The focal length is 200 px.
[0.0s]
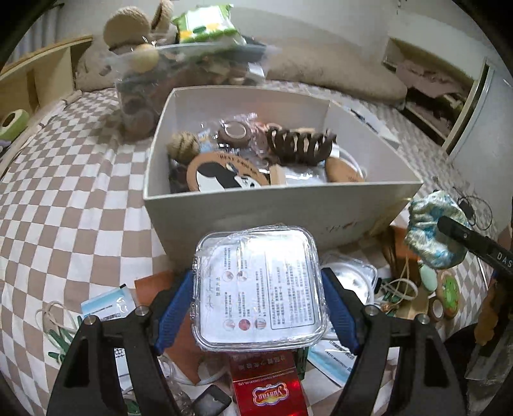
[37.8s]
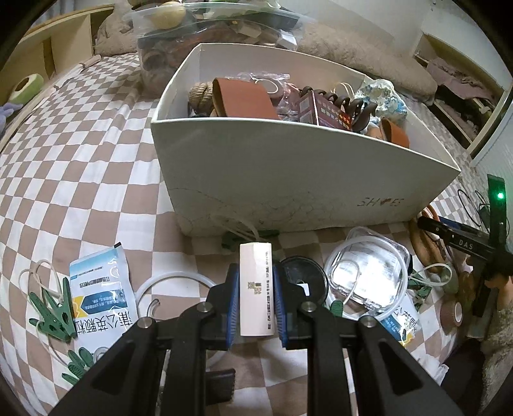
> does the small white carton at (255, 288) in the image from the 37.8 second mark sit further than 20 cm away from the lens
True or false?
false
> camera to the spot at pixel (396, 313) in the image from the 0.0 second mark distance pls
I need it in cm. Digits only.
18.2
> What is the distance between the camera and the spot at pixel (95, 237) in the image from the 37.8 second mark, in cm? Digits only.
14.0
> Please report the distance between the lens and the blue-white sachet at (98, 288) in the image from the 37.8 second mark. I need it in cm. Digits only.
11.1
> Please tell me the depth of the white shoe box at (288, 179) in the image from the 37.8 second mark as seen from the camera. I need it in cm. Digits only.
11.7
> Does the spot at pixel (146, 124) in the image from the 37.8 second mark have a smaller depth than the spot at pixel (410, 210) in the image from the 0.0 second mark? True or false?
false
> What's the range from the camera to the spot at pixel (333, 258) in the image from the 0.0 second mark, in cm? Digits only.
20.8
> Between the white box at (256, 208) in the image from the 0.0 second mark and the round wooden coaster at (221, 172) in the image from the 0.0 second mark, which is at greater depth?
round wooden coaster
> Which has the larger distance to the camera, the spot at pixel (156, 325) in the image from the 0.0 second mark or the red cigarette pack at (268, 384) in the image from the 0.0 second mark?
red cigarette pack at (268, 384) in the image from the 0.0 second mark
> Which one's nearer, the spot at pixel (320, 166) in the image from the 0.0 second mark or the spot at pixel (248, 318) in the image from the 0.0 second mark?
spot at pixel (248, 318) in the image from the 0.0 second mark
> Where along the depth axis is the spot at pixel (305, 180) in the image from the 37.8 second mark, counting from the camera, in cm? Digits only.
11.9
